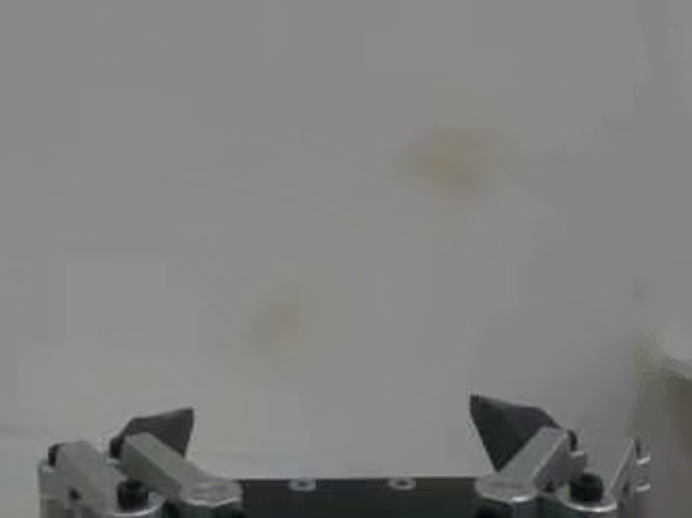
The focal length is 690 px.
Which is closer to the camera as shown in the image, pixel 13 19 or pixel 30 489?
pixel 30 489

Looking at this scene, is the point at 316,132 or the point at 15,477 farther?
the point at 316,132

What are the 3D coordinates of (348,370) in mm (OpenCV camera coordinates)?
(1, 113, 698)

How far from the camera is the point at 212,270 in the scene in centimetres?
67.6

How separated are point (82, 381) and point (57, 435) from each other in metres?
0.059

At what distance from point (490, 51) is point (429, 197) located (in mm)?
158

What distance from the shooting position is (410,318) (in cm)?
70.3

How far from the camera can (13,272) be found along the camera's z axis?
653 mm

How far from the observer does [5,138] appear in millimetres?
660

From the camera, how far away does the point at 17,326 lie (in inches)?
25.82

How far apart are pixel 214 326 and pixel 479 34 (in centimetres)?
39.4

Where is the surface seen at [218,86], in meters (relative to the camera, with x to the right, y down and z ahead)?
(-0.126, -0.169, 0.669)

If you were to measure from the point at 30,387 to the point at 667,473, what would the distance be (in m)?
0.663

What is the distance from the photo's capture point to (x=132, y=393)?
0.673 m

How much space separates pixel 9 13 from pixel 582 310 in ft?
2.129

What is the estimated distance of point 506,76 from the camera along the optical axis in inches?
27.63

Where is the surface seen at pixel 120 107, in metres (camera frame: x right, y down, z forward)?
(-0.222, -0.149, 0.662)

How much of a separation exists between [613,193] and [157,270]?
1.538 ft

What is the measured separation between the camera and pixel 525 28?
0.702 meters

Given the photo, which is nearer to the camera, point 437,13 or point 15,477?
point 15,477

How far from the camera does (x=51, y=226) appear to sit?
658 mm
